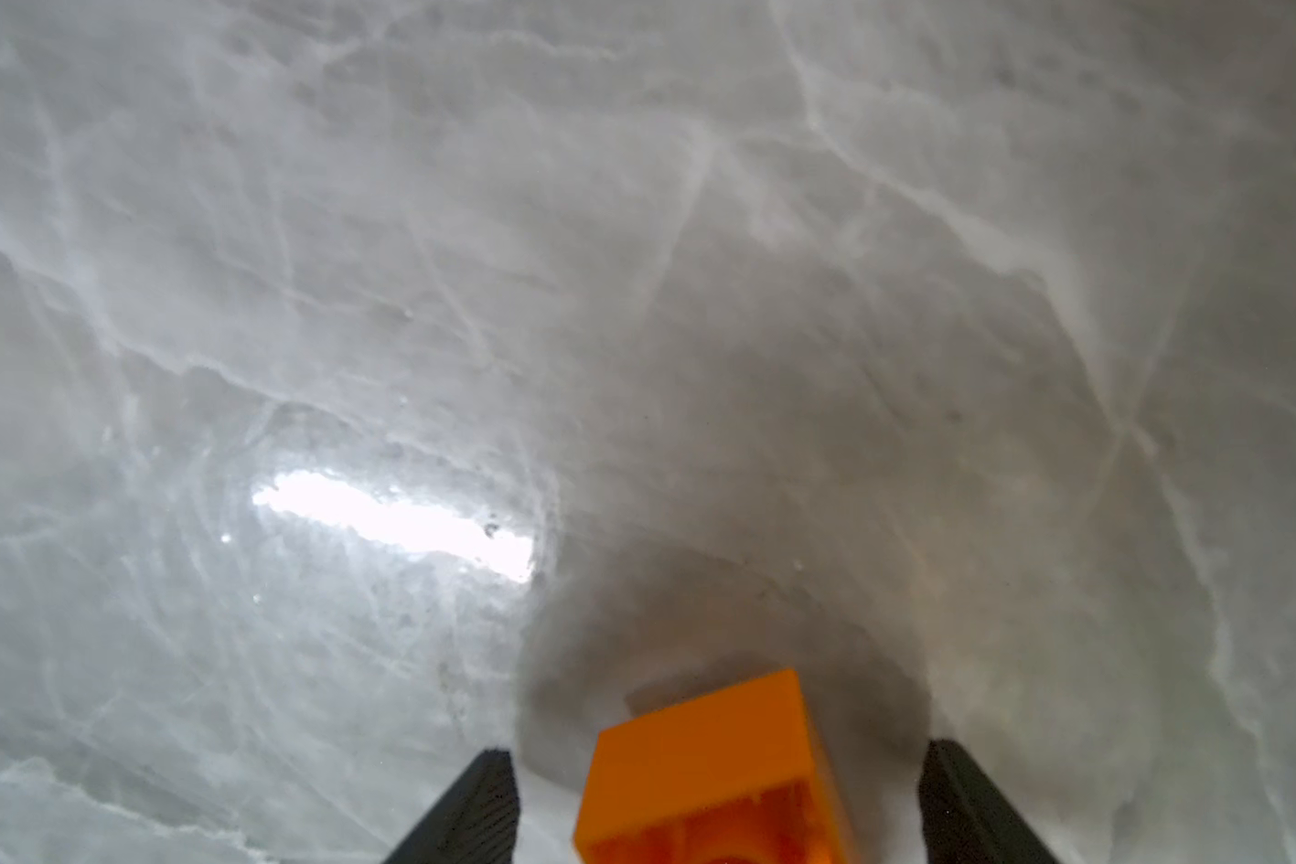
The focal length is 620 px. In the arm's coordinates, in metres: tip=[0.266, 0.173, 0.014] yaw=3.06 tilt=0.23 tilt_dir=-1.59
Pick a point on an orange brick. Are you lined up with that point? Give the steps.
Orange brick: at (713, 799)
Going straight down, the gripper lands at: (706, 786)
Offset right in the picture ≈ 0.001 m
Offset up in the picture ≈ 0.011 m, after correcting for the viewing angle (in raw pixels, the point is below the landing spot)
Picture right, in the arm's axes = (cos(yaw), sin(yaw)) = (cos(3.06), sin(3.06)) = (-0.997, 0.082)
Picture up, in the arm's axes = (-sin(yaw), cos(yaw)) = (-0.082, -0.997)
Move = offset right · picture right + offset up · picture up = 0.001 · (-0.997, 0.082) + 0.011 · (-0.082, -0.997) = (-0.002, -0.011) m
New position = tip + move = (0.266, 0.173) + (-0.002, -0.011) = (0.264, 0.162) m
Length of the move = √((-0.002)² + (-0.011)²) = 0.011 m
Lined up (within 0.02 m)? 0.011 < 0.02, so yes
